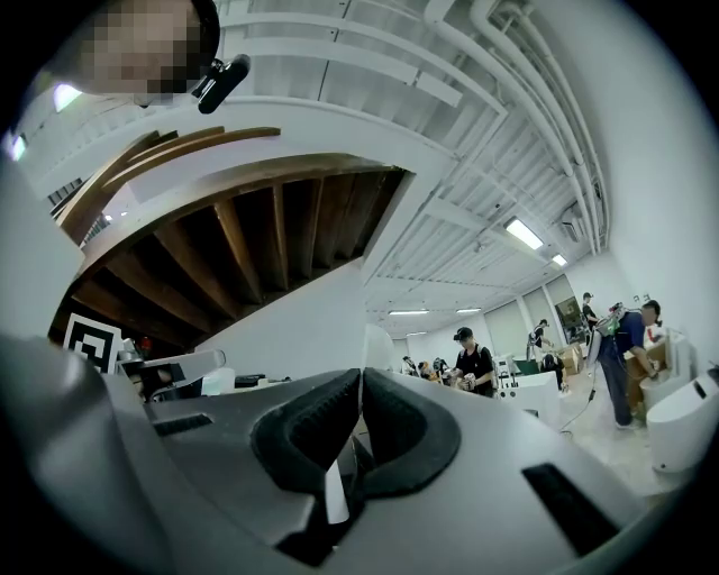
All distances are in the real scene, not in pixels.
How much distance lies between the spot at (466,238) and the spot at (363,264), point to point?
5.2 feet.
How far does the spot at (455,215) lie from the point of view of this shot?
5.3 feet.
Is the spot at (482,244) out past 4.5 feet from the camera? (Y/N)
Y.
Find the depth of the spot at (363,264).
7.2 feet.
I need the actual distance from the spot at (455,215) to the spot at (482,244), not the on-screen one.
1.9 feet.
dist the spot at (396,181) to the spot at (251,307)?
5.9 feet.
Depth estimate for the spot at (422,197), please.
4.3 feet.
please estimate depth for the spot at (396,181)
4.4 feet.
